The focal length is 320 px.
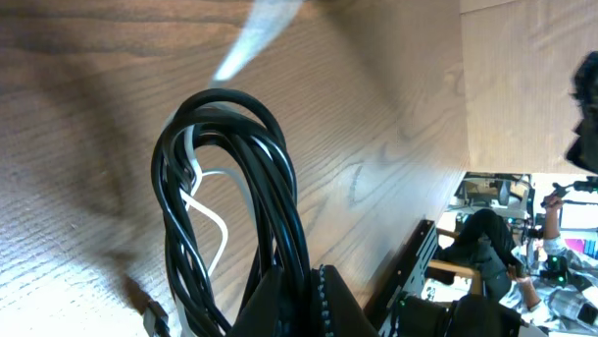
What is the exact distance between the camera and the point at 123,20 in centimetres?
18.9

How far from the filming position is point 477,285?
1.754m

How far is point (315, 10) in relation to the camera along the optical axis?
32.4cm

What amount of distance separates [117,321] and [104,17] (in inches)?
7.11

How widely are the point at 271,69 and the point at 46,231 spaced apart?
0.651ft

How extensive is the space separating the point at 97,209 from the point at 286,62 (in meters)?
0.197

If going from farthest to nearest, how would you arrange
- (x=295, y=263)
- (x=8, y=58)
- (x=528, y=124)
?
(x=528, y=124) > (x=8, y=58) > (x=295, y=263)

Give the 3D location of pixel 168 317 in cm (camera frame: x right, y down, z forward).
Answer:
(-8.6, 9.8, 20.9)

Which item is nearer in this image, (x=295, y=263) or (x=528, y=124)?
(x=295, y=263)

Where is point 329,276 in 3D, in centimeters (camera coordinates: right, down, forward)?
(0.8, 2.8, 8.4)

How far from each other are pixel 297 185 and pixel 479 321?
0.915 feet

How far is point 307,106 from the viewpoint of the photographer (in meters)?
0.325

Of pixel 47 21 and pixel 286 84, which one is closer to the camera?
pixel 47 21

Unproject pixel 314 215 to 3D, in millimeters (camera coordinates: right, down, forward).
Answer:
(17, 51, 344)

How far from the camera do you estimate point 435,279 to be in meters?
1.987

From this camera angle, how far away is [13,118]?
0.155 m

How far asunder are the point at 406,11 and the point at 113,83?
460 millimetres

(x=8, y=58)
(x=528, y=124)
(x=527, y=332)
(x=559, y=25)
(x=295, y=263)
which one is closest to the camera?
(x=295, y=263)

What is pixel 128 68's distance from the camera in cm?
19.3

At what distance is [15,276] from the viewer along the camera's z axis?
0.520 feet

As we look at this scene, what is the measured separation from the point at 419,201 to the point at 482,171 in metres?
0.394

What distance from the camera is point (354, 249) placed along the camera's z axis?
41.6 cm

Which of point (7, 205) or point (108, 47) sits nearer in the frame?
point (7, 205)
